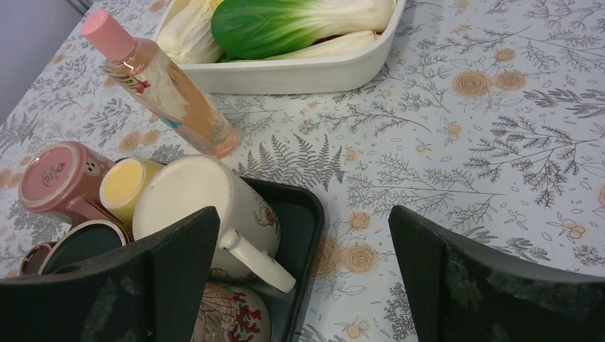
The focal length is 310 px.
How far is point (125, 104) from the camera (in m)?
0.539
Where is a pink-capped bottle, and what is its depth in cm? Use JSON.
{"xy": [143, 70], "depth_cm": 28.5}
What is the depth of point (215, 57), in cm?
45.5
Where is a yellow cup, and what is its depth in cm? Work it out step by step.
Pixel: (129, 176)
Edge pixels: (111, 212), (140, 159)
Apparent span = sqrt((140 - 111)**2 + (212 - 159)**2) = 60 px
True span ~ 5.9 cm
Depth = focal length * true span / apparent span = 310 * 5.9 / 60 = 30.5 cm
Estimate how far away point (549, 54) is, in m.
0.346
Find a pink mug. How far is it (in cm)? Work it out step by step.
Pixel: (59, 185)
Edge pixels: (19, 187), (100, 181)
Apparent span = sqrt((100 - 19)**2 + (187 - 181)**2) = 81 px
True span ~ 8.6 cm
Depth = focal length * true span / apparent span = 310 * 8.6 / 81 = 32.9 cm
